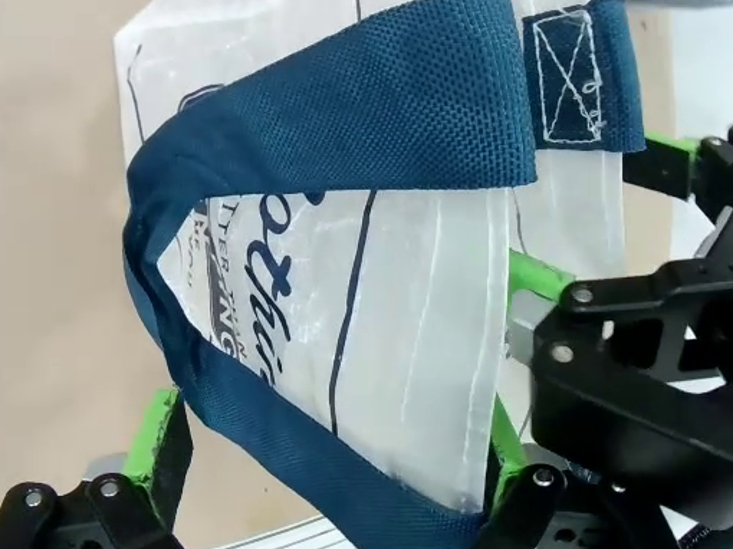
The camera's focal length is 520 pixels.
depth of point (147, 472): 10 centimeters
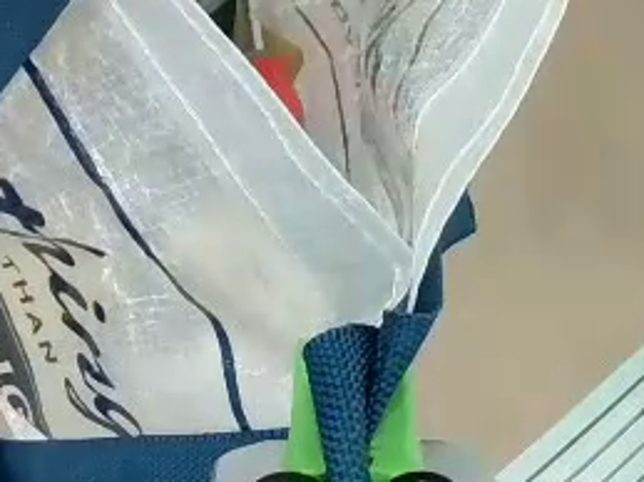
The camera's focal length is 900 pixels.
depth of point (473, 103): 13 centimeters
